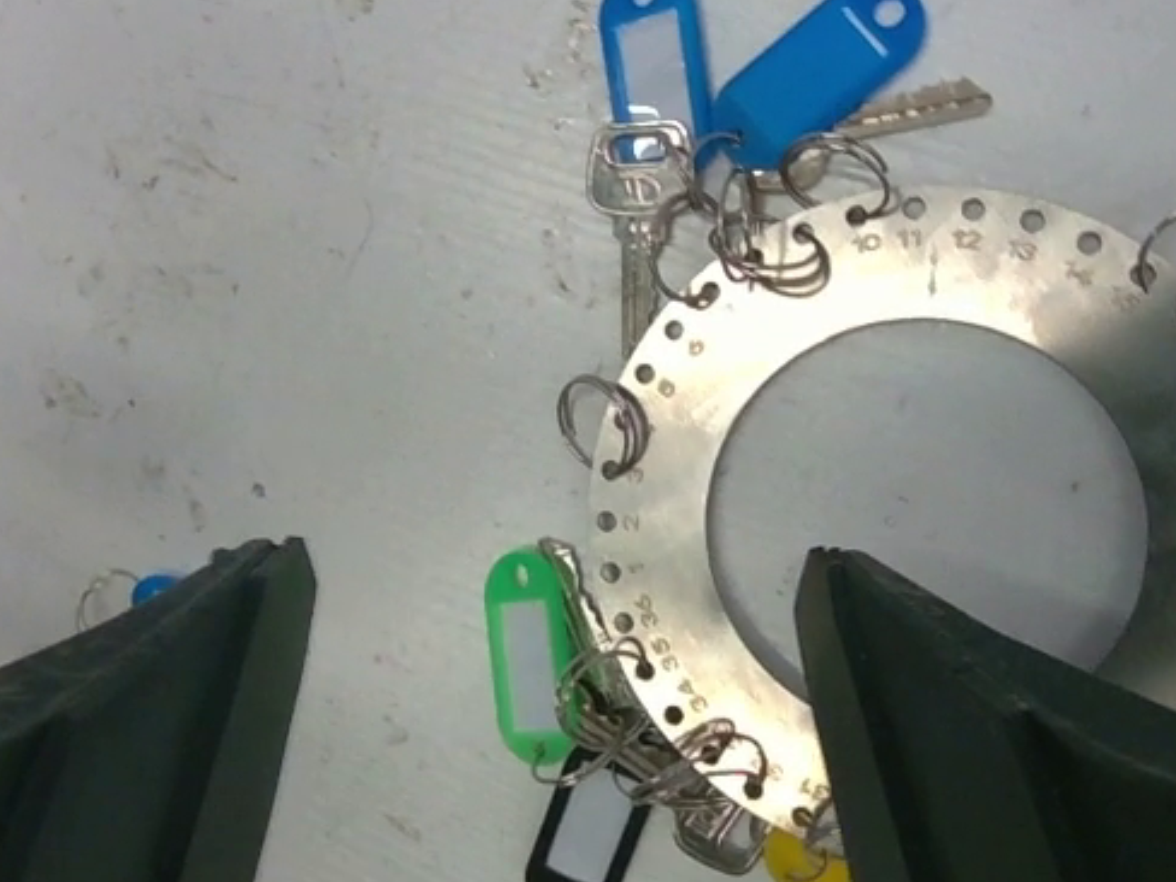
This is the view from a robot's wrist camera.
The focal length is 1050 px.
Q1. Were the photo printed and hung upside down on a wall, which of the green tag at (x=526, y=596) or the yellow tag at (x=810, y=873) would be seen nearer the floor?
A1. the green tag

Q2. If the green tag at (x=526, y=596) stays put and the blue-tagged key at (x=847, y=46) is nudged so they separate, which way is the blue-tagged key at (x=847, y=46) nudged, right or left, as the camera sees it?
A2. right

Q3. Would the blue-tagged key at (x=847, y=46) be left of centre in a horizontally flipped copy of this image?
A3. yes

